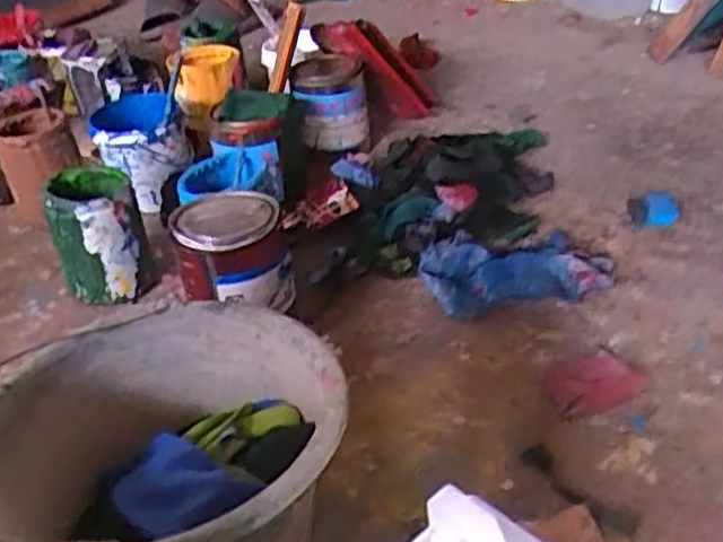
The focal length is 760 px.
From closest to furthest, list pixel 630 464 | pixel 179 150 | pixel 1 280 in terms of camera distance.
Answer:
pixel 630 464
pixel 1 280
pixel 179 150

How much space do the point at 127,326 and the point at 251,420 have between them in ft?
0.409

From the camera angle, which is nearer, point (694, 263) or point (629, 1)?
point (694, 263)

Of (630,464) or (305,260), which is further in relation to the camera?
(305,260)

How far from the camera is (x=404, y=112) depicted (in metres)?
1.220

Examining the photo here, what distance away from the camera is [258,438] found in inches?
21.88

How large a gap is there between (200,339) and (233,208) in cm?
17.1

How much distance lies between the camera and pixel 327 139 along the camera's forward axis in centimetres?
108.9

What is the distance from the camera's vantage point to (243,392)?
604 mm

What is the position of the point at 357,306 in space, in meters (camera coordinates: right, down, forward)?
(-0.004, 0.038, 0.821)

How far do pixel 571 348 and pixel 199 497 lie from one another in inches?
14.92

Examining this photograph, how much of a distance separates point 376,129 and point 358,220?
11.38 inches

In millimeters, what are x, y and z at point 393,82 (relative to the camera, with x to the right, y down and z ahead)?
(48, -280, 1136)

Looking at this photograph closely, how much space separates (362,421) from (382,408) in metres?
0.023

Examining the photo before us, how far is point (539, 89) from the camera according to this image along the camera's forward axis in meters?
1.258

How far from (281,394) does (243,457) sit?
60mm

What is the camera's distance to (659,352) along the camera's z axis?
0.711 metres

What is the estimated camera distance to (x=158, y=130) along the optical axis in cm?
101.0

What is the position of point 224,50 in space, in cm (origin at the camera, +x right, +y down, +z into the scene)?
(-21.3, -34.2, 118.4)

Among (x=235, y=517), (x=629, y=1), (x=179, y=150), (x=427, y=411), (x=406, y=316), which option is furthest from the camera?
(x=629, y=1)

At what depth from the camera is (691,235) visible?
876 mm

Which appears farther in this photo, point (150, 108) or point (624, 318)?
point (150, 108)

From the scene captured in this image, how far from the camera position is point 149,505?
52.0cm
